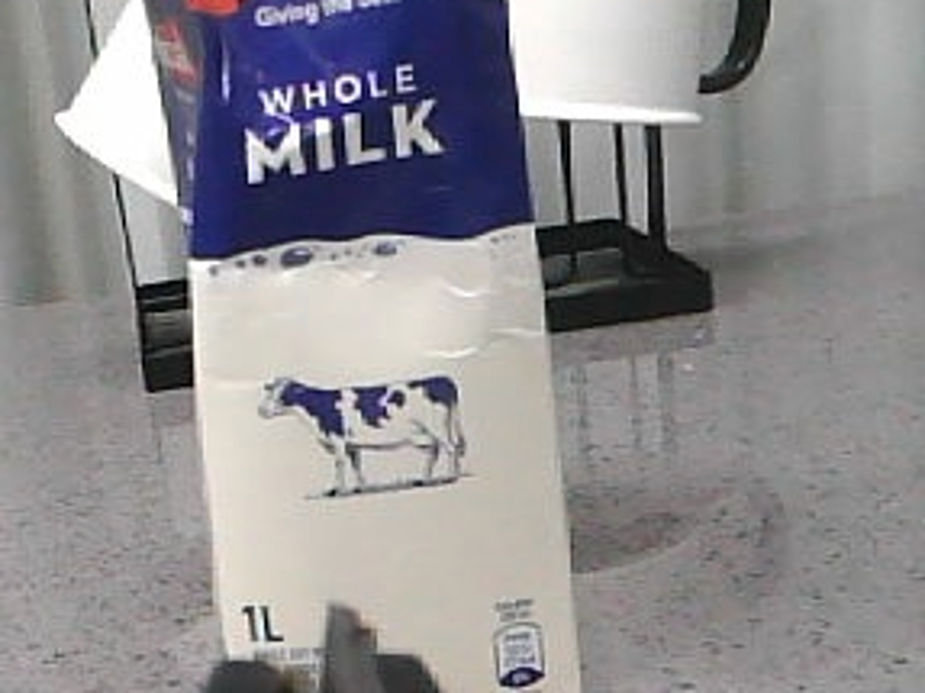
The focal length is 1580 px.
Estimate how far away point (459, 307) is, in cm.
30.6
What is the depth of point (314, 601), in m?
0.33
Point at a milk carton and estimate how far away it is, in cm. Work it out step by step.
Pixel: (359, 243)
Edges: (188, 251), (528, 217)
Span in pixels = √((528 - 188)² + (251 - 217)²) = 342 px
Real span ≈ 6.5 cm
Distance from the camera = focal length × real span / span in pixels = 1580 × 6.5 / 342 = 30.0 cm
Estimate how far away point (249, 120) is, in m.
0.29
